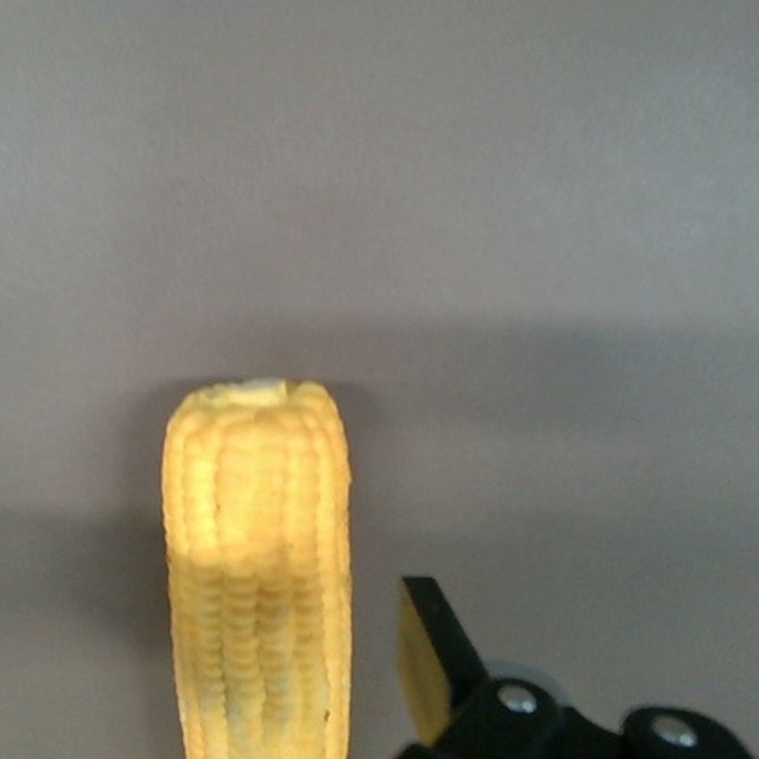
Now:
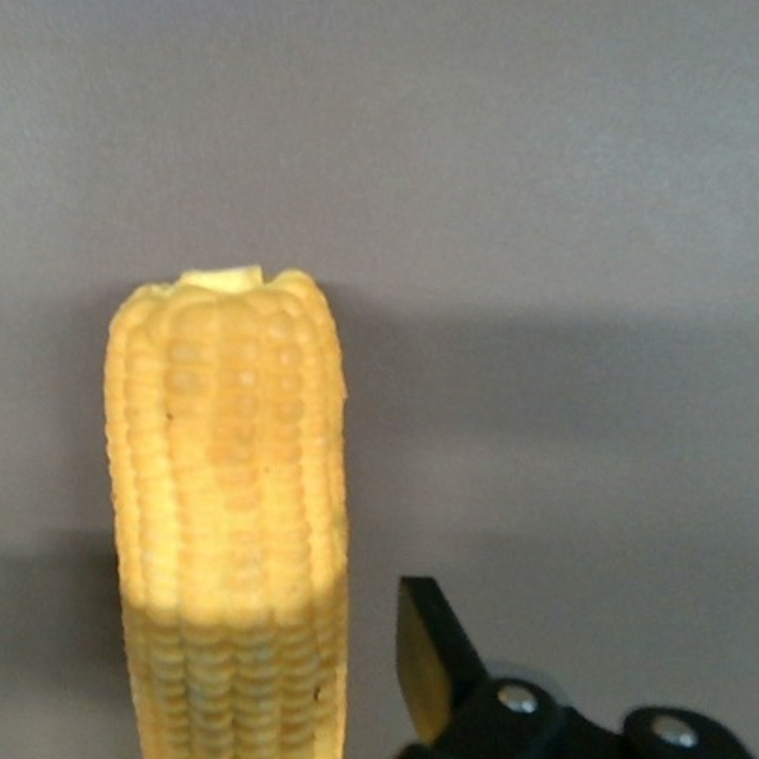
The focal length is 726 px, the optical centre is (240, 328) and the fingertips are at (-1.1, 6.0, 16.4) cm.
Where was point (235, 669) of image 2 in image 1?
[265, 697]
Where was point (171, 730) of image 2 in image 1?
[213, 740]
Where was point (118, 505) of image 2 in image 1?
[173, 567]
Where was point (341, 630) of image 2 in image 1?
[345, 666]
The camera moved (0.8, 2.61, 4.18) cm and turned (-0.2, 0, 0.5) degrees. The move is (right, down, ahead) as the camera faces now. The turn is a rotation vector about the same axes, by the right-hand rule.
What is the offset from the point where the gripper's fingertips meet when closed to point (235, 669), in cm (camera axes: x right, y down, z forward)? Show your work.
Same point in image 1: (265, 697)
Lens distortion: small
With the camera's turn undone = (265, 697) rotated by (0.2, 0, -0.5) degrees = (268, 694)
Shift in x = 268 - 235 = 33 px
Pixels from centre = 268 - 240 = 28 px
Depth = (focal length · move right - pixels from centre · move ahead) / shift = (726 · 0.8 - 28 · 4.18) / 33 = (580.8 - 117.04) / 33 = 463.76 / 33 = 14.1 cm
Right of the camera = (x - centre x) · depth / focal length = (235 - 240) · 14.1 / 726 = -0.1 cm
Down from the camera = (y - centre y) · depth / focal length = (669 - 328) · 14.1 / 726 = 6.6 cm
Offset = (right, down, depth) - fingertips = (-0.1, 6.6, 14.1) - (-1.1, 6.0, 16.4) = (1.0, 0.6, -2.3) cm
Between the fingers? yes
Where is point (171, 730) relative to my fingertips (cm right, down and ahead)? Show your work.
Same point in image 1: (213, 740)
Lens distortion: small
With the camera's turn undone = (213, 740) rotated by (0.2, 0, -0.5) degrees = (217, 737)
Shift in x = 217 - 171 = 46 px
Pixels from centre = 217 - 240 = -23 px
Depth = (focal length · move right - pixels from centre · move ahead) / shift = (726 · 0.8 - (-23) · 4.18) / 46 = (580.8 - (-96.14)) / 46 = 676.94 / 46 = 14.7 cm
Right of the camera = (x - centre x) · depth / focal length = (171 - 240) · 14.7 / 726 = -1.4 cm
Down from the camera = (y - centre y) · depth / focal length = (730 - 328) · 14.7 / 726 = 8.1 cm
Offset = (right, down, depth) - fingertips = (-1.4, 8.1, 14.7) - (-1.1, 6.0, 16.4) = (-0.3, 2.1, -1.7) cm
Between the fingers? no
